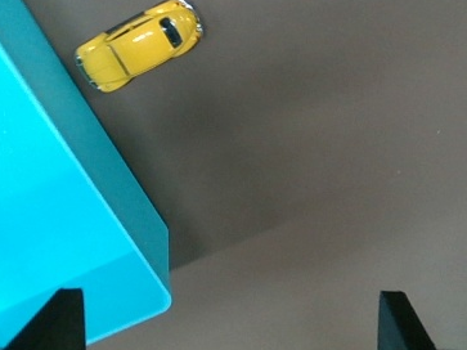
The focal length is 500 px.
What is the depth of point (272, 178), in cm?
50.0
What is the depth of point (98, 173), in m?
0.396
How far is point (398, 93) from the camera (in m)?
0.481
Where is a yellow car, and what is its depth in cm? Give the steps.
Position in the image: (162, 34)
Opposite edges: (84, 74), (197, 14)
Size in the image = sqrt((197 - 84)^2 + (74 - 14)^2) = 128 px
Physical size: about 11.0 cm
Distance = focal length * physical size / size in the image = 500 * 11.0 / 128 = 43.0 cm
